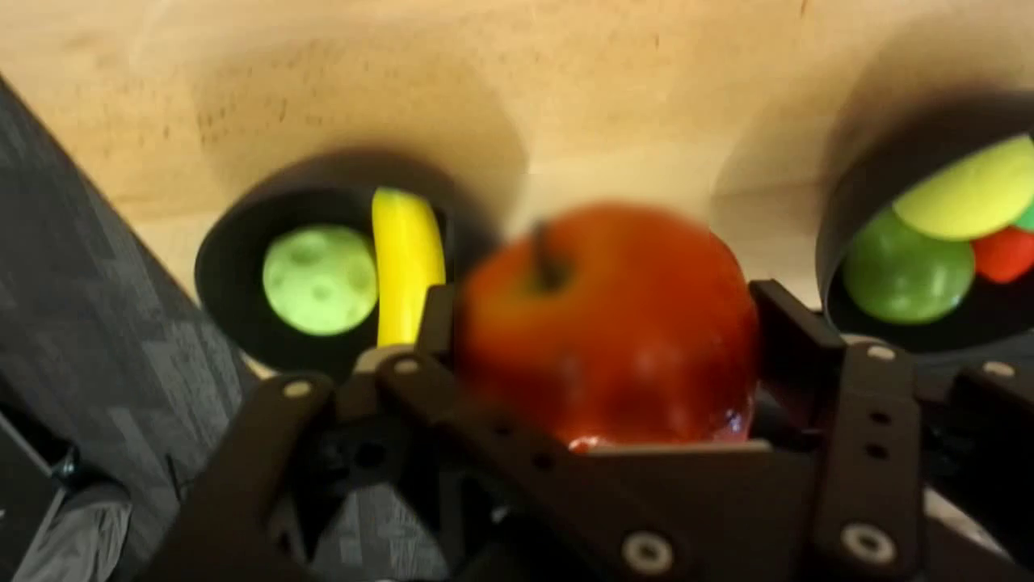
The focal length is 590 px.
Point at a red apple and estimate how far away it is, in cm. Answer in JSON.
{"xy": [611, 350], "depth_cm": 12.7}
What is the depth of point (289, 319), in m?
0.330
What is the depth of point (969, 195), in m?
0.277
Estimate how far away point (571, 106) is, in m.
0.303
